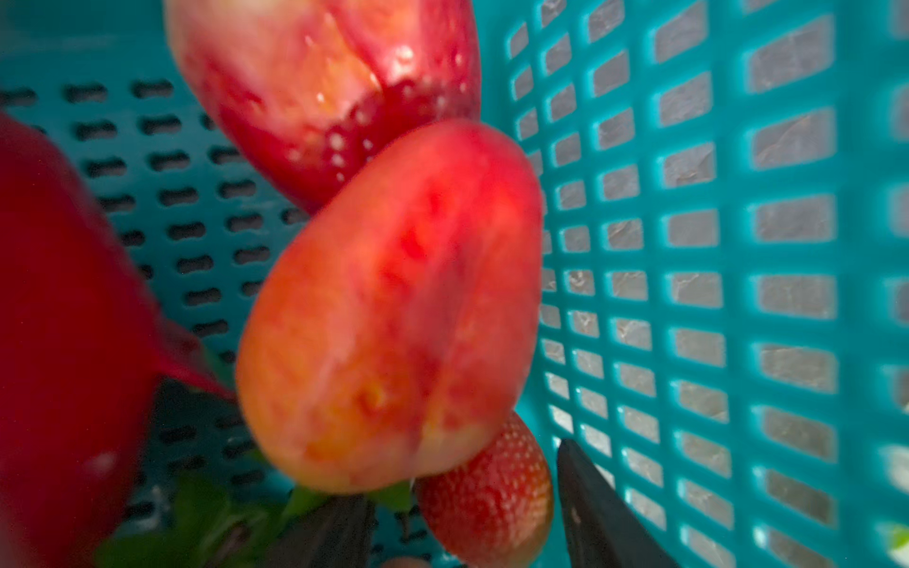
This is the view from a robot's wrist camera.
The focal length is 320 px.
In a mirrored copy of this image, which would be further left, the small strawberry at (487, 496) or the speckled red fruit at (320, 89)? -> the small strawberry
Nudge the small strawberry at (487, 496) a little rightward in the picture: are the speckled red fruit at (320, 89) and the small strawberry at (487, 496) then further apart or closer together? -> further apart
